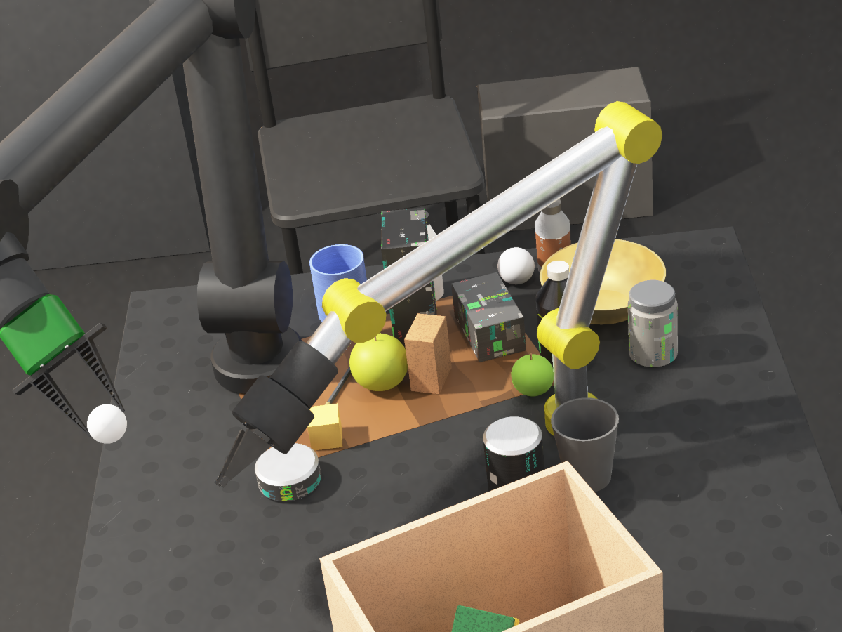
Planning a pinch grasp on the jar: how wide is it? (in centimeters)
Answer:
7
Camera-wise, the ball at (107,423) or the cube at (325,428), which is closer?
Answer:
ball
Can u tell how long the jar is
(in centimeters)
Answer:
12
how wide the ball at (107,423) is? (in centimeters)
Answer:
4
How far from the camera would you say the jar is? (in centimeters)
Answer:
220
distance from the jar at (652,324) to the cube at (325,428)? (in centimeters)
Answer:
47
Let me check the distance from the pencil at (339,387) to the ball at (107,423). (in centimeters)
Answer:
60
